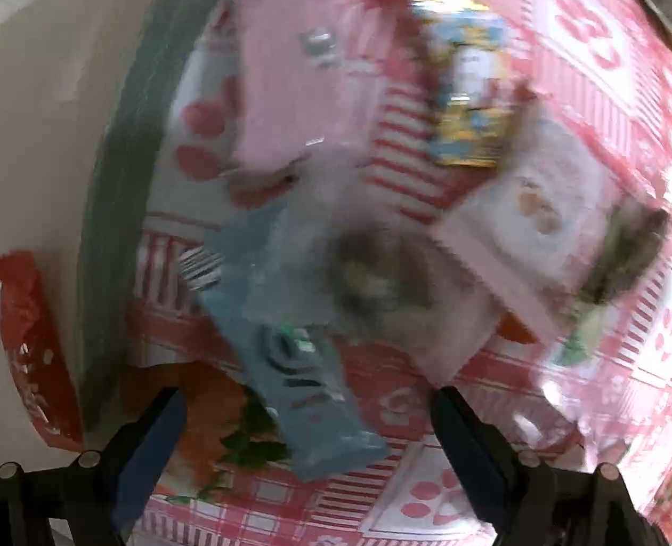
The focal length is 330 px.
If I'm looking through this camera, how far away is the blue packet located at (289,343)? Reply in plain English. It may not be in the frame, in which case answer none. The blue packet located at (289,343) sits about 10.2 cm away.
